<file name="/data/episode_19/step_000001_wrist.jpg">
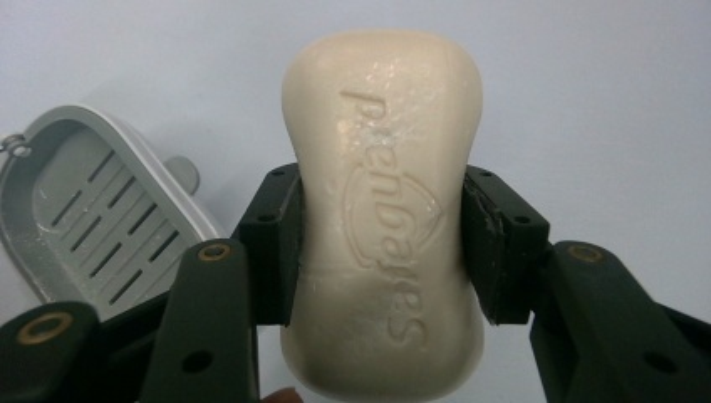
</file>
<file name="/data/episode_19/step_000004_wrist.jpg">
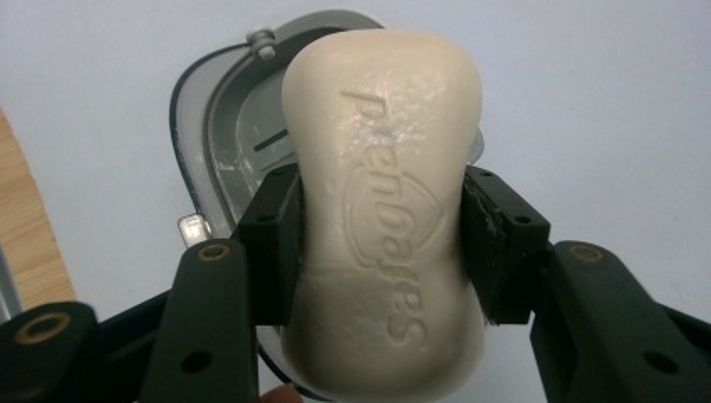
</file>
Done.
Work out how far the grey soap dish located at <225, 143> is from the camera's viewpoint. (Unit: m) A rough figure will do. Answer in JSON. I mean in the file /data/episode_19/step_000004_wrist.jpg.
{"estimate_m": 0.14}

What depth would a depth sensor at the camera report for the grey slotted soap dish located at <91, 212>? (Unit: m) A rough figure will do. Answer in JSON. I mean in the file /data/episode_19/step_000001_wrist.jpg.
{"estimate_m": 0.17}

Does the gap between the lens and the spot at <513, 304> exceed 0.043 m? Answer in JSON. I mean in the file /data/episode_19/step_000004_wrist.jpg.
{"estimate": true}

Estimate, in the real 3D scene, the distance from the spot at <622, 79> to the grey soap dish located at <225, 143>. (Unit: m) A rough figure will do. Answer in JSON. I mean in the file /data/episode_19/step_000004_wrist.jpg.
{"estimate_m": 0.18}

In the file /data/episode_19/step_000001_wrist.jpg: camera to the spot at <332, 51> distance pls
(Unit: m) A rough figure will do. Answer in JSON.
{"estimate_m": 0.07}

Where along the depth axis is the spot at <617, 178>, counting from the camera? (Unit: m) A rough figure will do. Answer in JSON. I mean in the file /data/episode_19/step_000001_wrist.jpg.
{"estimate_m": 0.20}

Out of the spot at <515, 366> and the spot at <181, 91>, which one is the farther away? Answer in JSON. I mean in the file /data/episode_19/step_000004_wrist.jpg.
{"estimate": "spot at <515, 366>"}

